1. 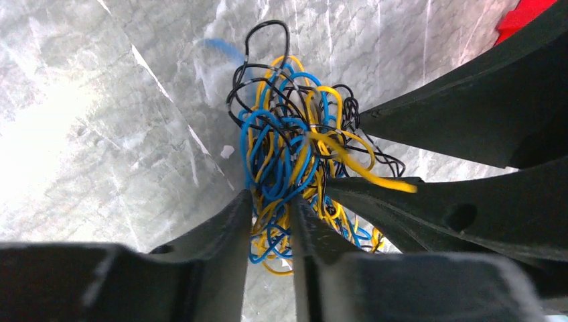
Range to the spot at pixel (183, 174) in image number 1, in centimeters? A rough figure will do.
14
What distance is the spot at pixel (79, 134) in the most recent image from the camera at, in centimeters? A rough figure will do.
12
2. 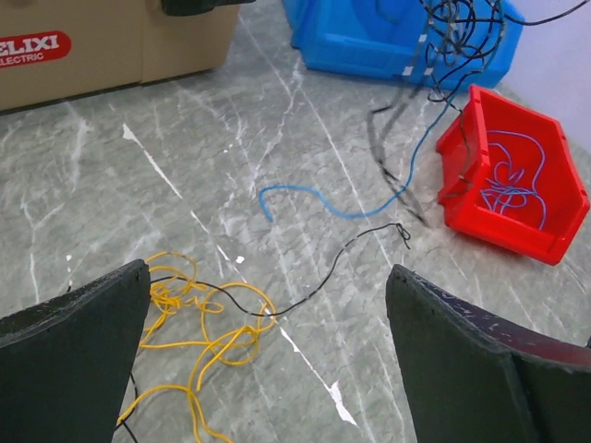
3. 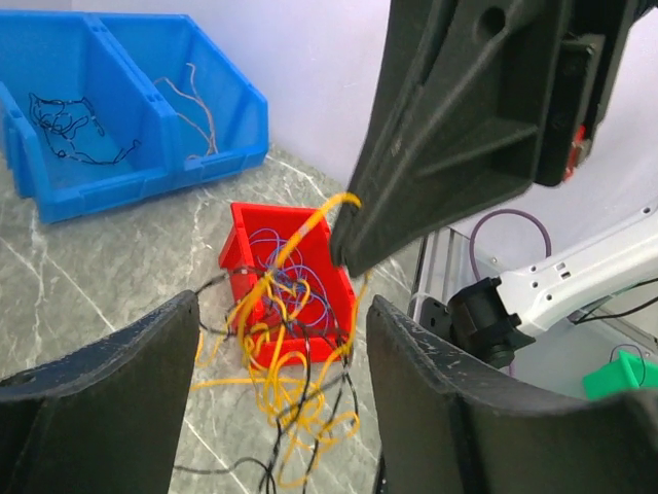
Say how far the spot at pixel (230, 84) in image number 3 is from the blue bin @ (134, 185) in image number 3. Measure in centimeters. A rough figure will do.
22
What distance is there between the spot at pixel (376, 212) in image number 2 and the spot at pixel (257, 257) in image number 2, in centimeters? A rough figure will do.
14
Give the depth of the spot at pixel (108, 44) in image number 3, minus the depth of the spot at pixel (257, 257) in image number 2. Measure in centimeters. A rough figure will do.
19
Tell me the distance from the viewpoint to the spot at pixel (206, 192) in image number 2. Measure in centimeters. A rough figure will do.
36
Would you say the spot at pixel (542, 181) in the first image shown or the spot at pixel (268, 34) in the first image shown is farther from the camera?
spot at pixel (268, 34) in the first image shown
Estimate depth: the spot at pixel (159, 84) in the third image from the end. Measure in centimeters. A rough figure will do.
13
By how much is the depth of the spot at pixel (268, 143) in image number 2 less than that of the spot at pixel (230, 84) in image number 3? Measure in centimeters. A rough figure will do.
20
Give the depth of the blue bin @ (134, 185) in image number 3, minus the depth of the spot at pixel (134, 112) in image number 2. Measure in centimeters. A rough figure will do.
11
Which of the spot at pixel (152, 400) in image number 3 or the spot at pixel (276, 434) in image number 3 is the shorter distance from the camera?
spot at pixel (152, 400) in image number 3
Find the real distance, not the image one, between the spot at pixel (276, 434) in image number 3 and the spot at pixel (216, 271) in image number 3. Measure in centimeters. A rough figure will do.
20
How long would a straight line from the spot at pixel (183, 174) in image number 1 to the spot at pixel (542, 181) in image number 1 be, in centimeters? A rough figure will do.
13
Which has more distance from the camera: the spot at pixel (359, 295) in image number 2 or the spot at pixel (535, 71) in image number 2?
spot at pixel (535, 71) in image number 2
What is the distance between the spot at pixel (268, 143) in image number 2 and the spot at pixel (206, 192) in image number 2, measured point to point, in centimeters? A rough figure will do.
10
